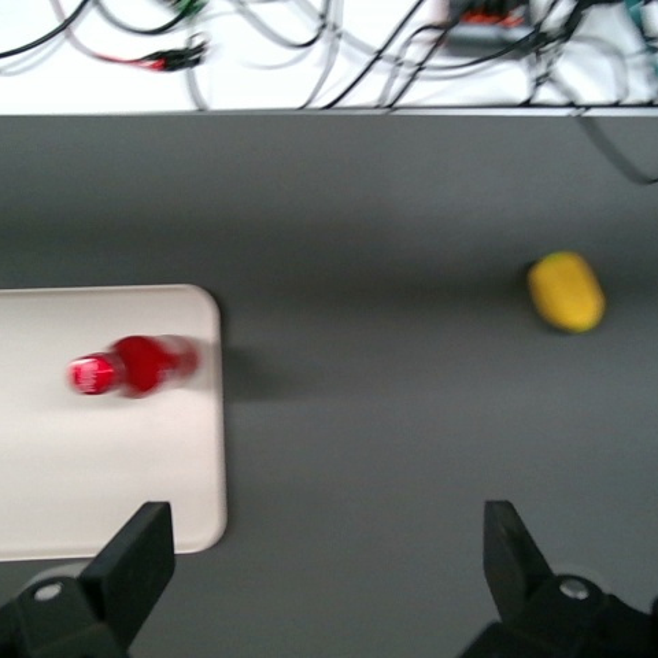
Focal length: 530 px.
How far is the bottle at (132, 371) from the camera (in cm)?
42.2
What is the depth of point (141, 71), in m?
0.537
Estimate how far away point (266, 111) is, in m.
0.542
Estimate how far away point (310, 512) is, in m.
0.537
